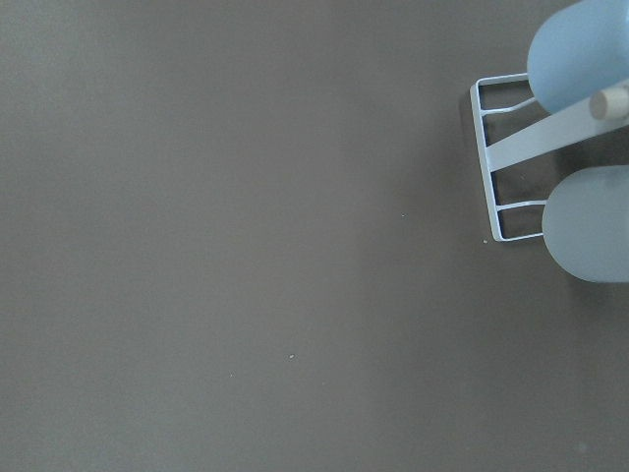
What depth does the camera see the spot at (357, 383) at?
Options: 74.3 centimetres | 37.3 centimetres
-> 37.3 centimetres
depth from camera for the spot at (36, 18)
Options: 24.5 centimetres | 37.0 centimetres | 56.0 centimetres | 16.2 centimetres
-> 37.0 centimetres
Is the camera closer to the spot at (583, 40) than to the spot at (21, 320)?
Options: No | Yes
-> Yes
quick q: the spot at (119, 211) under 90 centimetres from the cam?
Options: Yes | No
-> Yes
Looking at this photo, what's the depth of the spot at (445, 277)?
Options: 343.6 centimetres | 164.2 centimetres | 78.4 centimetres | 37.5 centimetres
-> 37.5 centimetres
From where this photo was taken, how far away is the spot at (268, 59)?
Options: 163.8 centimetres | 37.4 centimetres | 100.1 centimetres | 61.2 centimetres
-> 37.4 centimetres
how far the spot at (268, 59) from the spot at (36, 18)
Options: 19.2 centimetres | 36.4 centimetres | 69.1 centimetres
-> 19.2 centimetres
From the spot at (445, 277), how far is the spot at (583, 40)?
Options: 3.0 centimetres | 10.4 centimetres | 19.3 centimetres | 5.6 centimetres
-> 19.3 centimetres
